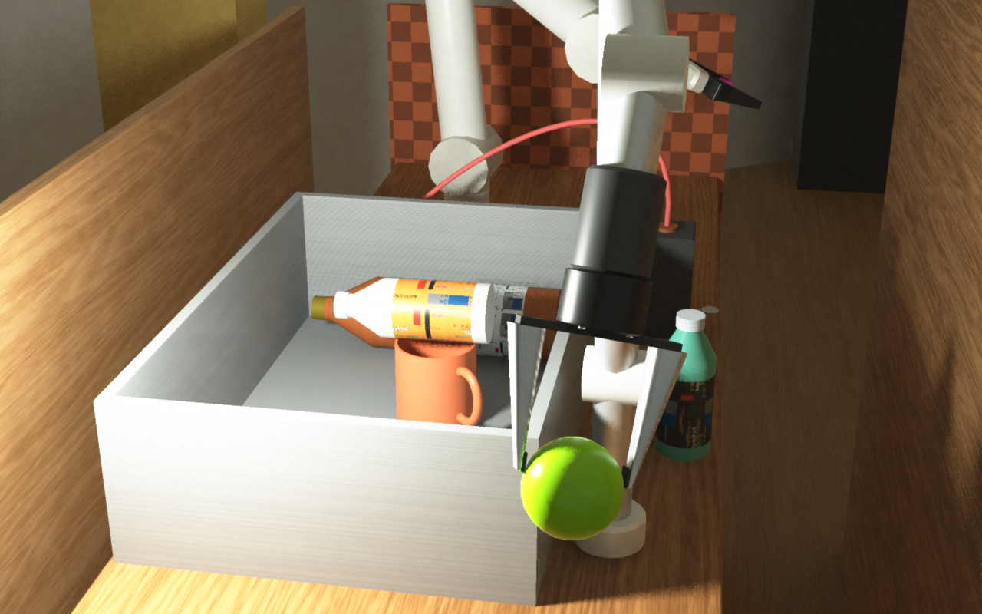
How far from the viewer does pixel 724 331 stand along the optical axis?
360.4 centimetres

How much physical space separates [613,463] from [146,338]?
97.9 centimetres

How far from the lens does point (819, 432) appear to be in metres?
3.094

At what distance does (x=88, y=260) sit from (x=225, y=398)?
0.787 ft

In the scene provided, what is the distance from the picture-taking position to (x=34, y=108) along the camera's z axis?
12.519 ft

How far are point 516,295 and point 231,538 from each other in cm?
53.6

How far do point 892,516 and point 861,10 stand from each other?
275.2 centimetres

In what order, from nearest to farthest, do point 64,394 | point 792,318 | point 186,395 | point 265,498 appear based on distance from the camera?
point 265,498, point 186,395, point 64,394, point 792,318

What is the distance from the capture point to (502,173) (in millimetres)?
2391

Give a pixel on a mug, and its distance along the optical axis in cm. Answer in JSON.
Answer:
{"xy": [437, 382], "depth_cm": 146.8}

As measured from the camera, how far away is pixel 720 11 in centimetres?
467.0

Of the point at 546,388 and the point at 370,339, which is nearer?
the point at 546,388

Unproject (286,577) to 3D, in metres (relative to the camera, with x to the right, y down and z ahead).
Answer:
(-0.188, 0.249, 1.254)

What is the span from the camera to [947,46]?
6.105 ft

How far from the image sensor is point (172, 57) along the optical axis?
256.4 cm

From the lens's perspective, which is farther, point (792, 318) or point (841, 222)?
point (841, 222)

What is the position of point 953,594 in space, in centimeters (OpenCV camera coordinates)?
(54.7, 34.0, 161.6)

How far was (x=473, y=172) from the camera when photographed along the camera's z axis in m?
1.959
